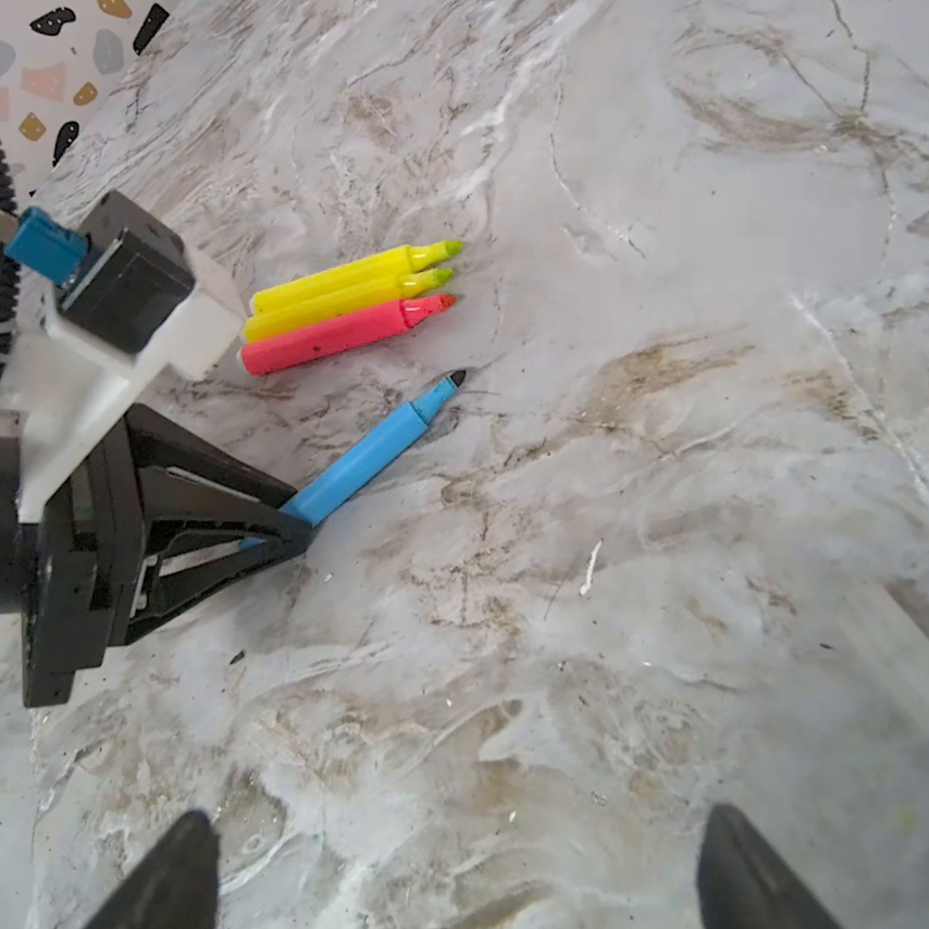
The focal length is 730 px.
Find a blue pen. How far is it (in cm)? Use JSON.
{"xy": [398, 432], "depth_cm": 30.5}
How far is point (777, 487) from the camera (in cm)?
23.5
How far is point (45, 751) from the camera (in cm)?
32.4
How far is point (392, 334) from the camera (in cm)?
34.2
